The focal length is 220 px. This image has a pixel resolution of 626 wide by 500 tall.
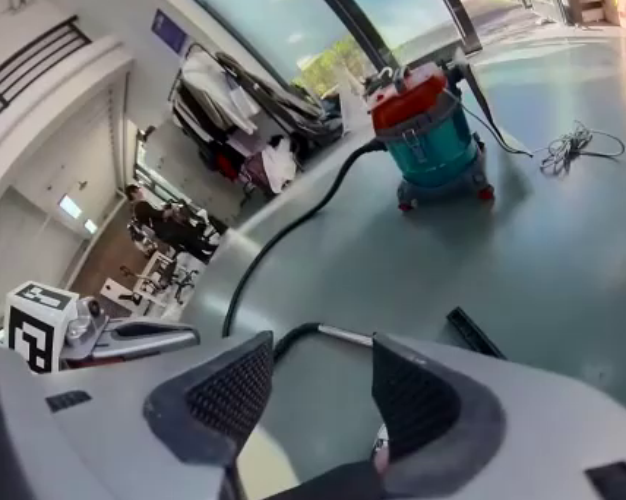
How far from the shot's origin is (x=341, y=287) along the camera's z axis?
90.8 centimetres

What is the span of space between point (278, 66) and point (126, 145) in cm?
394.7

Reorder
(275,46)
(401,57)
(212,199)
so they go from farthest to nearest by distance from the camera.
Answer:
(212,199), (275,46), (401,57)

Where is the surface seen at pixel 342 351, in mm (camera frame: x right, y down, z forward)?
(101, 354, 739)

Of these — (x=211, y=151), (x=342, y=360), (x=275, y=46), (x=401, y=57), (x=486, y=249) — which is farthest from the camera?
(x=211, y=151)

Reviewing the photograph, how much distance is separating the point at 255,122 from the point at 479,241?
2.278m

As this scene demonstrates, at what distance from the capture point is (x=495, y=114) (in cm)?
74.1

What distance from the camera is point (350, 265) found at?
936 millimetres

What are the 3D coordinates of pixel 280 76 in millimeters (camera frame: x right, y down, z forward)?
(-368, -1804, 1909)

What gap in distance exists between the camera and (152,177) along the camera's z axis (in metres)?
4.873

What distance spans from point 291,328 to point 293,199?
1106 mm

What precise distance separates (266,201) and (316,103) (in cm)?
123.2

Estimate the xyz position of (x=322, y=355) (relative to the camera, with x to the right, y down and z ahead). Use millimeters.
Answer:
(32, 391, 786)

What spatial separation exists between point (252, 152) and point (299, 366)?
7.001 ft

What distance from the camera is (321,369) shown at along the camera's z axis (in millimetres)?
759

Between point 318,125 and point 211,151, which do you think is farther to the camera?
point 211,151

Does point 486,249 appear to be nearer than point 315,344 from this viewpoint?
Yes

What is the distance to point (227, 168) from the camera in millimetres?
2477

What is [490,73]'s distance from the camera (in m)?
0.874

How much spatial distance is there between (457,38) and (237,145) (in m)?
2.247

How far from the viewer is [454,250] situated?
639 millimetres

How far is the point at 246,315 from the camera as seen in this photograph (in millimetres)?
1302

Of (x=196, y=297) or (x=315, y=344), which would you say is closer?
(x=315, y=344)
